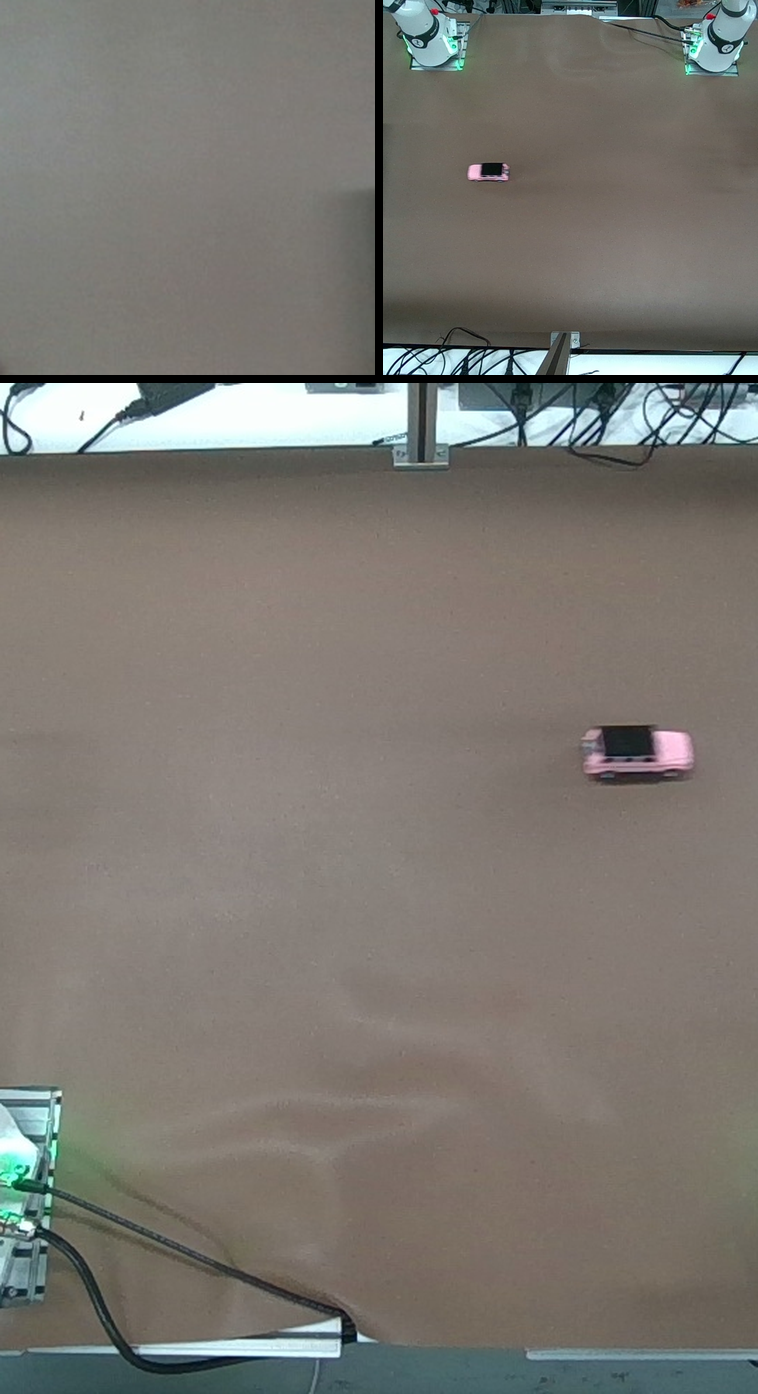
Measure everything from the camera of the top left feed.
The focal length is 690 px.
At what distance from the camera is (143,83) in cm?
56.9

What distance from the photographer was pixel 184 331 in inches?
22.61

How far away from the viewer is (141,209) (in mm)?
574

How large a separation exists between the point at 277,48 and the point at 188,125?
0.094 m

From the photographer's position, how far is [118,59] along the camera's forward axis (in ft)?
1.871

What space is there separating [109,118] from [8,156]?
87 millimetres

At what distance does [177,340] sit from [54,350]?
10.2cm

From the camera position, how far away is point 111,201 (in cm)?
57.6

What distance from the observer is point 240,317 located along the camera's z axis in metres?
0.568

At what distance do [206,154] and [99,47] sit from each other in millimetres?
118

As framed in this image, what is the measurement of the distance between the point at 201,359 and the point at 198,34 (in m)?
0.264

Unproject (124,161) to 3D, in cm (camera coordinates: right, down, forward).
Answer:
(-4.9, -2.0, 57.4)

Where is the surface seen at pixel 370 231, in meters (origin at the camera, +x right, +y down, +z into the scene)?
(0.150, 0.036, 0.553)

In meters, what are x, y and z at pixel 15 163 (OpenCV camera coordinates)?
(-0.135, -0.018, 0.584)

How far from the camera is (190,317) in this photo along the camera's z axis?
1.880 feet

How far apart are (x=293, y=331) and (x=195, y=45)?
0.803 ft

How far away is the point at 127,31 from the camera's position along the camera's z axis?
0.569m

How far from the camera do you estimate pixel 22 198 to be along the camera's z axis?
585mm
